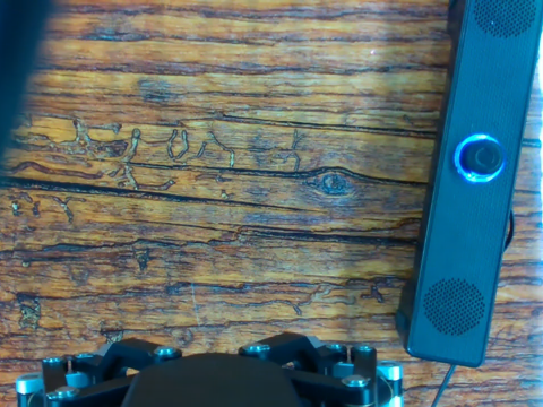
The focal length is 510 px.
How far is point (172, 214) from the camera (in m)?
0.447
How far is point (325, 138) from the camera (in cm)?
44.8
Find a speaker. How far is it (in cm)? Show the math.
Pixel: (494, 26)
Edge pixels: (431, 170), (514, 184)
Apparent span = sqrt((514 - 431)**2 + (184 - 170)**2) = 84 px
Actual span ~ 6.1 cm
Distance from the camera = focal length * actual span / apparent span = 510 * 6.1 / 84 = 37.0 cm
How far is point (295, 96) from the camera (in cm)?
44.7
